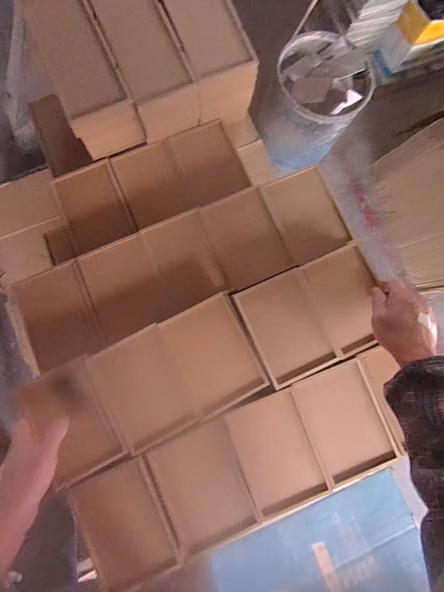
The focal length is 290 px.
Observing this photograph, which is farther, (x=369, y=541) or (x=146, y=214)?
(x=369, y=541)

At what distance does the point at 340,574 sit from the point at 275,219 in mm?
1128

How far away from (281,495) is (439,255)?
925 mm

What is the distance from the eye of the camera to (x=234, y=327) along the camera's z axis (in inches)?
18.00

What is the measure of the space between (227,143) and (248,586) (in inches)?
48.05

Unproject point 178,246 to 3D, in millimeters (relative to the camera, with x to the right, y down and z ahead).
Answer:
(-75, -84, 487)

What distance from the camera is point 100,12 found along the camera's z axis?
42.6cm

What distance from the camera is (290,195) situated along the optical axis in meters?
0.518

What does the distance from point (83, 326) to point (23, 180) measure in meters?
0.879

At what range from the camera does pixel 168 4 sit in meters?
0.440

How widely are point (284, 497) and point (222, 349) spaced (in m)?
0.226

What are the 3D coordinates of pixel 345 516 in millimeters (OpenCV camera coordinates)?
(386, 694, 1004)

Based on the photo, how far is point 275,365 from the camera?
22.61 inches

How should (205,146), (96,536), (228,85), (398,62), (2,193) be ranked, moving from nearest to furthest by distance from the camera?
(96,536)
(228,85)
(205,146)
(2,193)
(398,62)

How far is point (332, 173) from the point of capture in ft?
3.916

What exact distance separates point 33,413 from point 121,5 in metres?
0.636

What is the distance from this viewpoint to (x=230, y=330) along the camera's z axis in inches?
17.96

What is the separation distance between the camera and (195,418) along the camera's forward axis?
1.453 feet

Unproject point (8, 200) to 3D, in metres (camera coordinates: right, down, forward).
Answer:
(-0.761, -0.344, 0.981)

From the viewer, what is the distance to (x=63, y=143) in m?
0.610

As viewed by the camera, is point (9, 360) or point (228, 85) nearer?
point (228, 85)

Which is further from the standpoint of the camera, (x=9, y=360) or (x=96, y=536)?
(x=9, y=360)

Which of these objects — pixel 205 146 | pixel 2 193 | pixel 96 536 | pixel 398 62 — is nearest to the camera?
pixel 96 536
